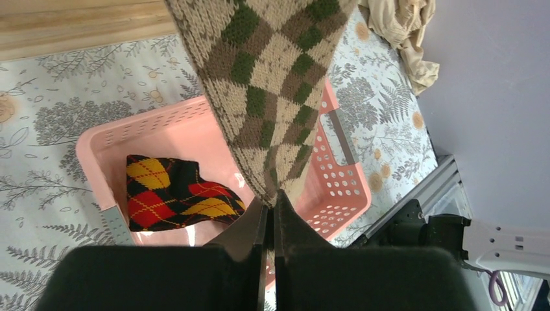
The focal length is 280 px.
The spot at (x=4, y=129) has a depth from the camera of 255 millimeters.
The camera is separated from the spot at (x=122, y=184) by 295 millimeters.
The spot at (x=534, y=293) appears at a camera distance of 886 millimeters.
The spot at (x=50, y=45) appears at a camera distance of 263 millimeters.
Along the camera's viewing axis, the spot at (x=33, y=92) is 269 millimeters out.
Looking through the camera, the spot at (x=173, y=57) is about 348 millimeters away.
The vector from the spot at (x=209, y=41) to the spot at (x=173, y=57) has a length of 309 millimeters.
